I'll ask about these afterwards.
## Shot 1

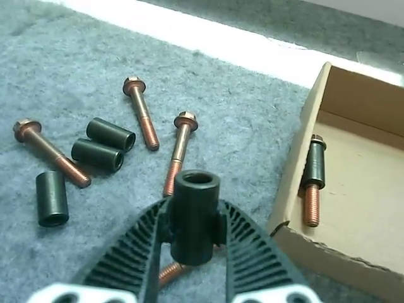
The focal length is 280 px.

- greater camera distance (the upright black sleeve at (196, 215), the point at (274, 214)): The point at (274, 214).
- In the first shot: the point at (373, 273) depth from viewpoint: 15.2 cm.
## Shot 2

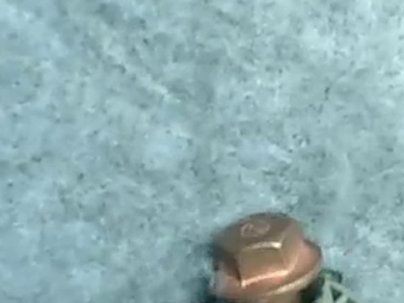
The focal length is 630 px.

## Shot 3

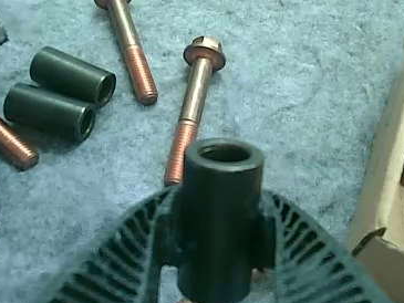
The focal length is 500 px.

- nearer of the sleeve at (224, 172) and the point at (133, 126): The sleeve at (224, 172).
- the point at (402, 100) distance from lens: 18.3 cm.
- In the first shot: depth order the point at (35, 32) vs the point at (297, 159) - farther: The point at (35, 32).
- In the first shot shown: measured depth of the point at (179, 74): 28.8 cm.
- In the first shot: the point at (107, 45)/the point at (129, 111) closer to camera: The point at (129, 111).
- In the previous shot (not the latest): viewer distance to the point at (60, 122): 11.5 cm.
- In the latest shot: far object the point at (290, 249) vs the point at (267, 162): The point at (267, 162).
